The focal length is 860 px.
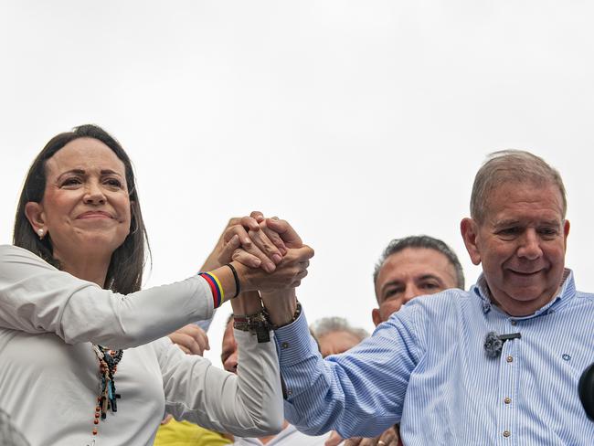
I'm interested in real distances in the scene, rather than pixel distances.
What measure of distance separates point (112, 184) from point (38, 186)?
29cm

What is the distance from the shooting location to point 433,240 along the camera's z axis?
17.9ft

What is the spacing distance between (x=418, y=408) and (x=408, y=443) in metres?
0.17

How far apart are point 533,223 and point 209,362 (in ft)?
4.91

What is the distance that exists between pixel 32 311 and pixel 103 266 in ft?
1.86

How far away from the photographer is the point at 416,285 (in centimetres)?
516

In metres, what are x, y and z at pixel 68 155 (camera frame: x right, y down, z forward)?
(-0.92, -0.27, 3.45)

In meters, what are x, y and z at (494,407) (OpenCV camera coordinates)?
(0.80, 0.75, 3.46)

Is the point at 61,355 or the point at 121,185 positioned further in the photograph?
the point at 121,185

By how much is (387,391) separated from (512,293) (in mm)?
688

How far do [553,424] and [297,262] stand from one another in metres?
1.20

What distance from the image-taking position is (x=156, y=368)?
3.36 meters

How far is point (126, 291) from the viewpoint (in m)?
3.55

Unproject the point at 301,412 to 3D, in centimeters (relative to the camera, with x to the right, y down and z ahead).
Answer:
(2, 80, 359)

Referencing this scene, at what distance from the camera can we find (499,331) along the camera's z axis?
12.2 ft

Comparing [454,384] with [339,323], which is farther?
[339,323]

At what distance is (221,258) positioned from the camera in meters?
3.77

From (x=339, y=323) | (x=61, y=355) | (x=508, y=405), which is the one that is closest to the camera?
(x=61, y=355)

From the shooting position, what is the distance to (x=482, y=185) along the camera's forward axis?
12.8 ft

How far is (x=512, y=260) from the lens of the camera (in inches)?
143

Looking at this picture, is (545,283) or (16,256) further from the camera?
(545,283)

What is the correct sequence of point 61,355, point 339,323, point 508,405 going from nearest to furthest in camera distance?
point 61,355
point 508,405
point 339,323

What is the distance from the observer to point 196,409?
3461 millimetres
